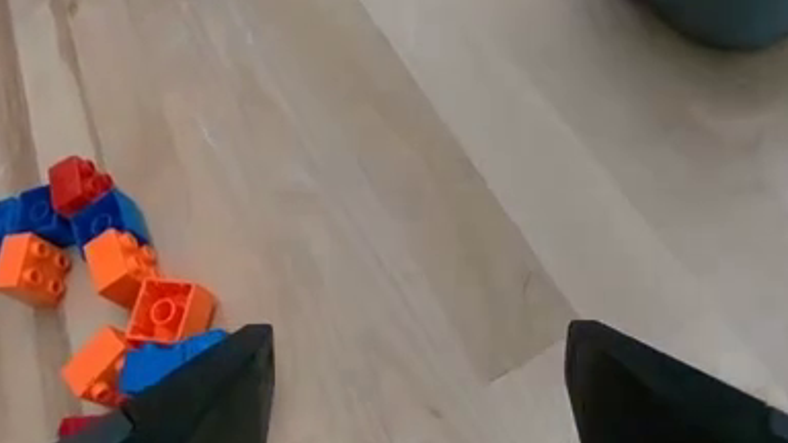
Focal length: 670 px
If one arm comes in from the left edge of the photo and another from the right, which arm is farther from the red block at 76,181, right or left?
right

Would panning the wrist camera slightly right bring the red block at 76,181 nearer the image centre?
no

